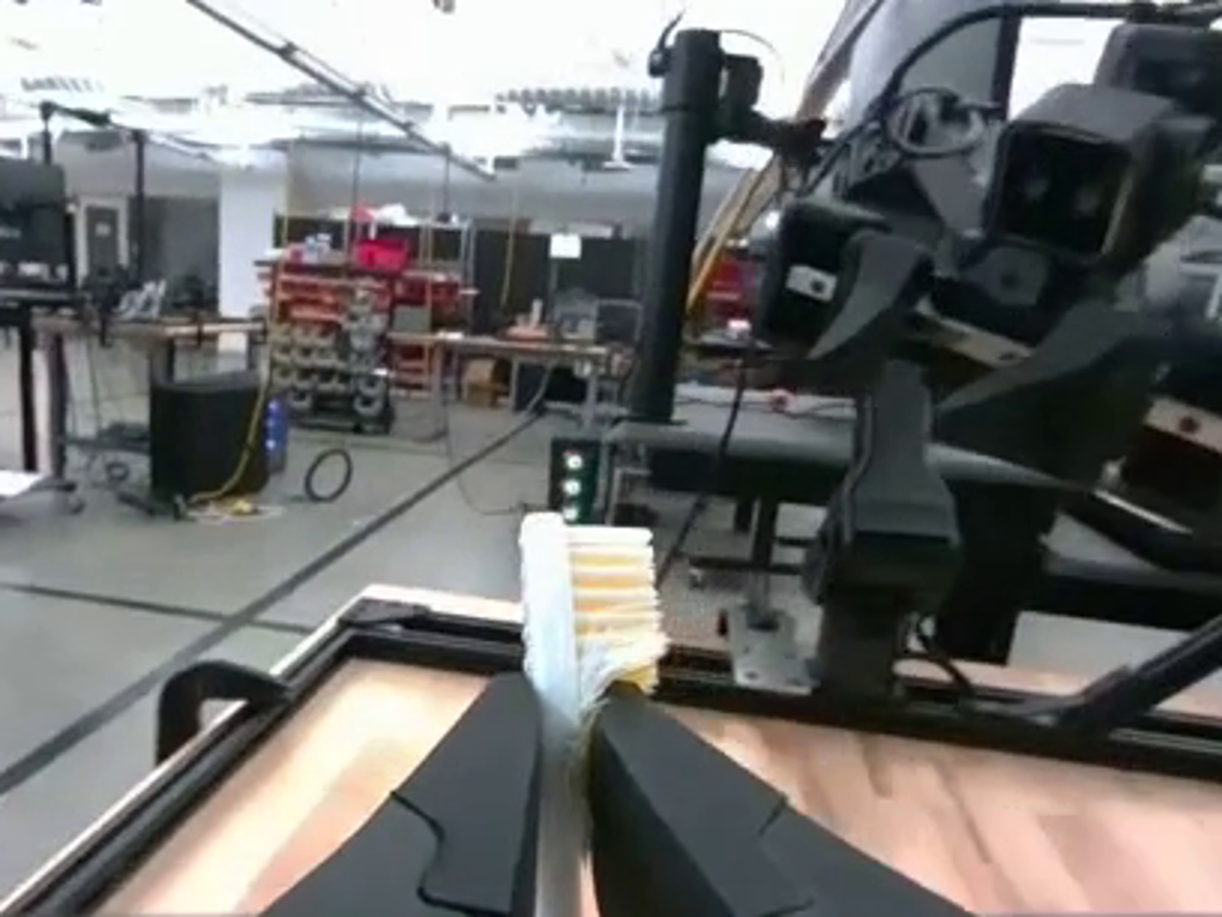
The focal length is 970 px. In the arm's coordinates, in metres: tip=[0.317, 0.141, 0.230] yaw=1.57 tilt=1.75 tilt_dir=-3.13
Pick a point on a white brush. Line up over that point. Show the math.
White brush: pixel (591, 603)
Spot straight below the gripper: (559, 717)
Offset right in the picture ≈ 0.004 m
Offset up in the picture ≈ 0.009 m
Picture right, in the arm's axes = (cos(yaw), sin(yaw)) = (cos(1.57), sin(1.57)) = (0.001, 1.000)
Picture up, in the arm's axes = (-sin(yaw), cos(yaw)) = (-1.000, 0.001)
Move = offset right * picture right + offset up * picture up = 0.004 * (0.001, 1.000) + 0.009 * (-1.000, 0.001) = (-0.009, 0.004) m
New position = tip + move = (0.317, 0.141) + (-0.009, 0.004) = (0.308, 0.145) m
Distance to move = sqrt((-0.009)^2 + 0.004^2) = 0.010 m
Lined up already (within 0.02 m)? 0.010 < 0.02, so yes
